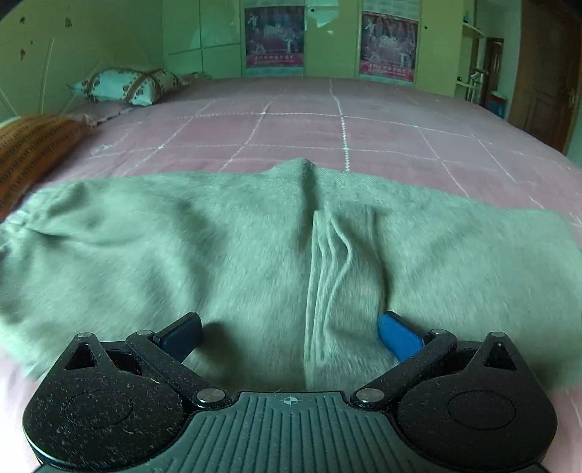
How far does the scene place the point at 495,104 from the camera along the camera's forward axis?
329.9cm

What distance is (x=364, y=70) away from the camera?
1430 mm

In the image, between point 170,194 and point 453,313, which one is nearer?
point 453,313

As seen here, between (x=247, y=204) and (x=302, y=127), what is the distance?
25.6 centimetres

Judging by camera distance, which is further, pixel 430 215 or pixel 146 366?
pixel 430 215

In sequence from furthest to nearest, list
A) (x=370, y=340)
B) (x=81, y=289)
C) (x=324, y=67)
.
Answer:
(x=324, y=67) → (x=81, y=289) → (x=370, y=340)

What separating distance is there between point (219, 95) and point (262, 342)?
29.21 inches

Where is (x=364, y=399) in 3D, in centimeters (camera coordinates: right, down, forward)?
(1.9, 3.7, 6.0)

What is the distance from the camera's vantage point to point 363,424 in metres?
0.051

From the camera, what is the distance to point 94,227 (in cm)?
19.8

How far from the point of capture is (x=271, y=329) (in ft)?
0.455

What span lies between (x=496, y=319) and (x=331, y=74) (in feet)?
5.898

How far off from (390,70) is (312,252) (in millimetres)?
1824

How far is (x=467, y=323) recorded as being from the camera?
134mm

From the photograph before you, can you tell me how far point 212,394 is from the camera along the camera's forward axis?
62 millimetres

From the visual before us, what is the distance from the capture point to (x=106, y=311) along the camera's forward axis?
5.57 inches

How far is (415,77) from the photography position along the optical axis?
1.408 m

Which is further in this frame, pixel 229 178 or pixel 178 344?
pixel 229 178

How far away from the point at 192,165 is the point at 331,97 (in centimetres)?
46.7

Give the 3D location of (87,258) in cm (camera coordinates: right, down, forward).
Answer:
(-16.3, 0.5, 17.4)

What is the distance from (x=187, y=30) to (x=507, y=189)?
1970 millimetres

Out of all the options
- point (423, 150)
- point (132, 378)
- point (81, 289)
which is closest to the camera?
point (132, 378)

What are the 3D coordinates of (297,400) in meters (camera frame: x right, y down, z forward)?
(0.002, 0.037, 0.061)
